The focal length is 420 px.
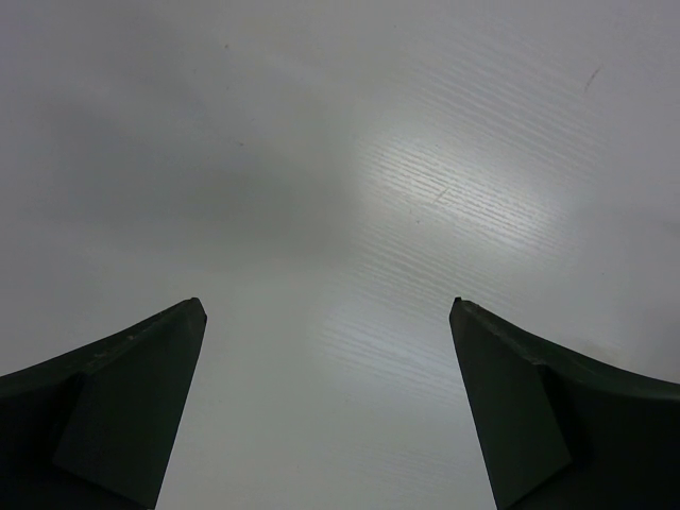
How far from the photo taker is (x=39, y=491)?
0.235 feet

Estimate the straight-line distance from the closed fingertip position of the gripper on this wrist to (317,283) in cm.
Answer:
12.6

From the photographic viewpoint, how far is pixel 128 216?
0.825 ft

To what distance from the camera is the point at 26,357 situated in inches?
10.87

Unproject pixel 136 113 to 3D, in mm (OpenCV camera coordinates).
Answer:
(-118, -81, 234)

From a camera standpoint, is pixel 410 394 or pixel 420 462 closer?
pixel 410 394

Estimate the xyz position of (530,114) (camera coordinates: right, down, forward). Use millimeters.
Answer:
(113, -85, 250)

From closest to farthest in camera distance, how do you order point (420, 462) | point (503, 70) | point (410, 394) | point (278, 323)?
point (503, 70), point (278, 323), point (410, 394), point (420, 462)

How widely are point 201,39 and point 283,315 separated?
0.560ft

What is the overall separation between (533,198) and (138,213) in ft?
0.81

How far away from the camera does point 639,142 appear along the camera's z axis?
26.0 cm

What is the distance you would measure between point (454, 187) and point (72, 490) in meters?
0.24

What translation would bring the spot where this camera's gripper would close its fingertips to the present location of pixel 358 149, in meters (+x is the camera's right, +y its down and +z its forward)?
(0.015, -0.082, 0.100)

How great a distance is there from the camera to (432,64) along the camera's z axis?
0.778ft

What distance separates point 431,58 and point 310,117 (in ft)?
0.25

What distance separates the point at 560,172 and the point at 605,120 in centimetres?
4.0

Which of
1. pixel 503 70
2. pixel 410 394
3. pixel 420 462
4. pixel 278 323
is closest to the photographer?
pixel 503 70

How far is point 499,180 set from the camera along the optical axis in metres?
0.26

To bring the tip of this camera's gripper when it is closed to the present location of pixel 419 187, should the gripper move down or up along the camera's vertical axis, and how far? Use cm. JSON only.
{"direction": "up", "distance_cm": 6.1}

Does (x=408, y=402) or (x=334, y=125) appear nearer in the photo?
(x=334, y=125)

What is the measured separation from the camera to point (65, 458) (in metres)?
0.07

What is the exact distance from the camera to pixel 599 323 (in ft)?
0.99

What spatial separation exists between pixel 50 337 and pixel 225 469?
0.515 ft

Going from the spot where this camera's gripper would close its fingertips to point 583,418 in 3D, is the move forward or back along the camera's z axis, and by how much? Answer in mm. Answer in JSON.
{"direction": "back", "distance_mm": 83}

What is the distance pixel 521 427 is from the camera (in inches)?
3.54

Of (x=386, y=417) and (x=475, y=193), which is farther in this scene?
(x=386, y=417)

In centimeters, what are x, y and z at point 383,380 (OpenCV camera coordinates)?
(2.8, 9.1, 30.2)
